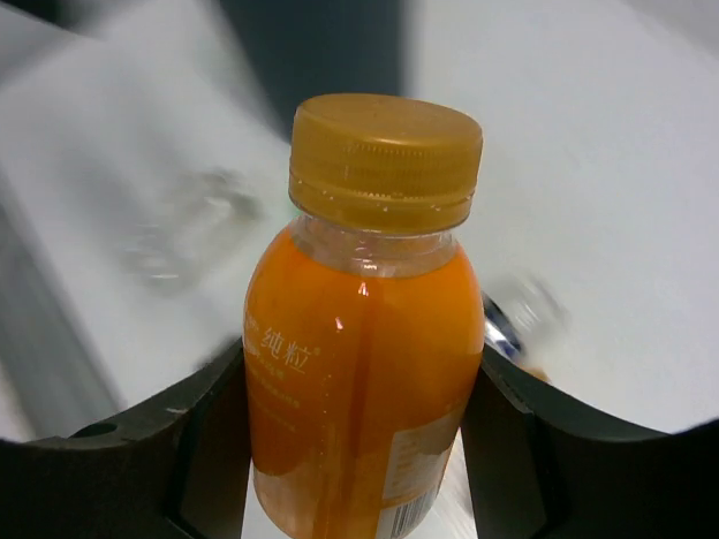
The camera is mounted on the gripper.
[INFO] upright orange bottle (x, y): (361,340)
[INFO] the surface at (167,525) camera range (inches): 2.9
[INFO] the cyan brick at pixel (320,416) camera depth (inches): no cyan brick in view
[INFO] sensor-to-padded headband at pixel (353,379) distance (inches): no padded headband visible
